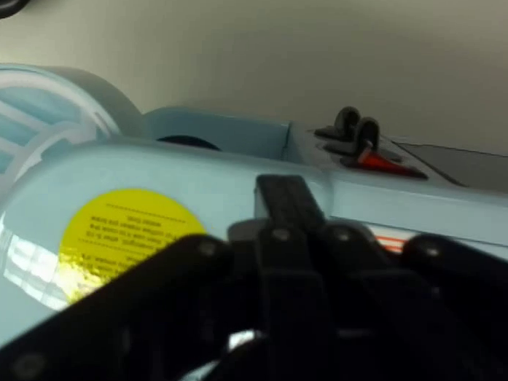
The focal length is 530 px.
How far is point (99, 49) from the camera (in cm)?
41.8
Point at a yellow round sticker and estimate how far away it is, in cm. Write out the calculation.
Position in the image: (133, 220)
Endpoints: (56, 264), (175, 201)
Size in the image = √((175 − 56)² + (264 − 201)²) = 135 px
Real size ≈ 5.7 cm
Depth = focal length × real size / size in the image = 530 × 5.7 / 135 = 22.4 cm
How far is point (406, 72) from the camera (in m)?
0.387
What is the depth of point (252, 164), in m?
0.205
